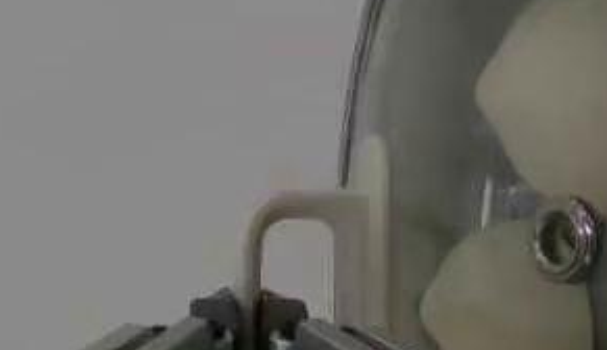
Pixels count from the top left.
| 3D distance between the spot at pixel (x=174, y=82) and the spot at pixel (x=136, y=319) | 18.0 centimetres. |
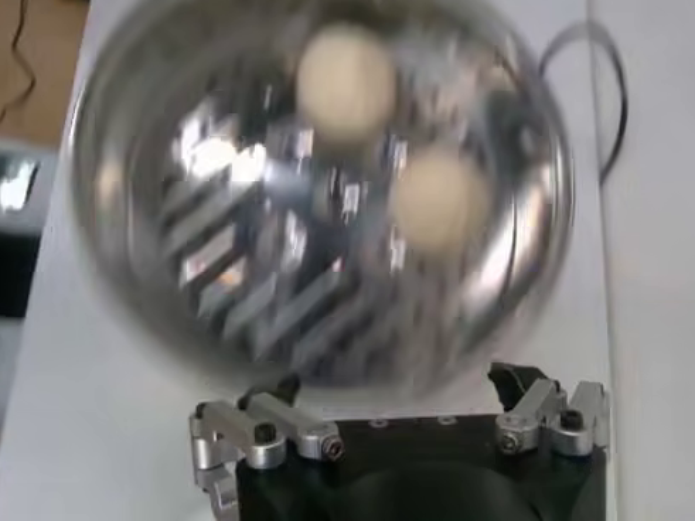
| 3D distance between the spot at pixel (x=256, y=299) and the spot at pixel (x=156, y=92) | 15.3 centimetres. |
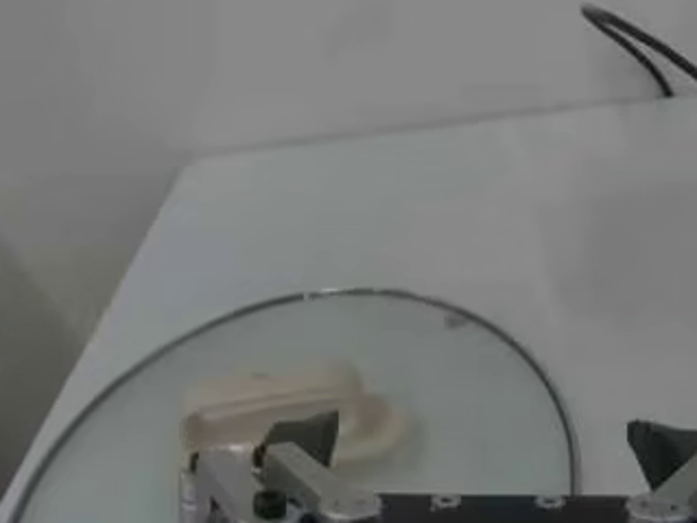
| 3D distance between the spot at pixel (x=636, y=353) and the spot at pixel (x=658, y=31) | 34.5 centimetres. |
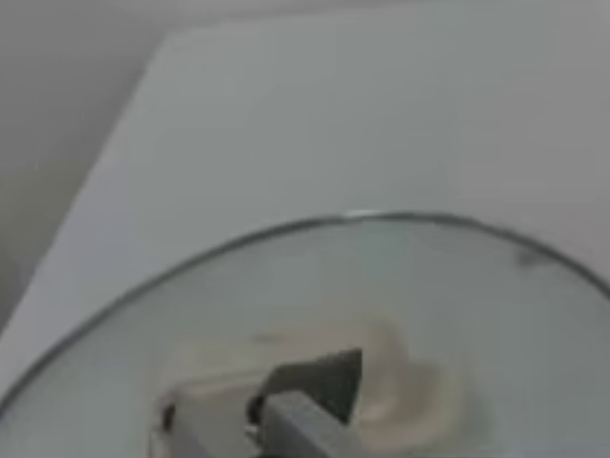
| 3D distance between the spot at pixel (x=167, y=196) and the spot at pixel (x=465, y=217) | 16.4 centimetres. |
